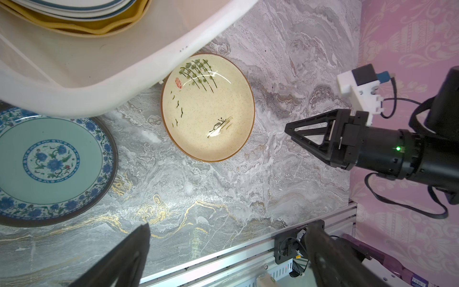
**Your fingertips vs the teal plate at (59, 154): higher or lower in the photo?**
In the photo, the fingertips appear lower than the teal plate at (59, 154).

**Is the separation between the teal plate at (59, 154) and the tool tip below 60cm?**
Yes

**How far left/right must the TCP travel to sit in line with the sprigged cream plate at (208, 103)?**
I'd say 3.4cm left.

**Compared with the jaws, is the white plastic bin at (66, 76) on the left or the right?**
Easy: left.

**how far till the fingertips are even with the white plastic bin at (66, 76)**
Around 17.2cm forward.

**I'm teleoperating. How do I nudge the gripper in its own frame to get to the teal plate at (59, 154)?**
It's 22.4cm left, 2.5cm down and 12.8cm forward.

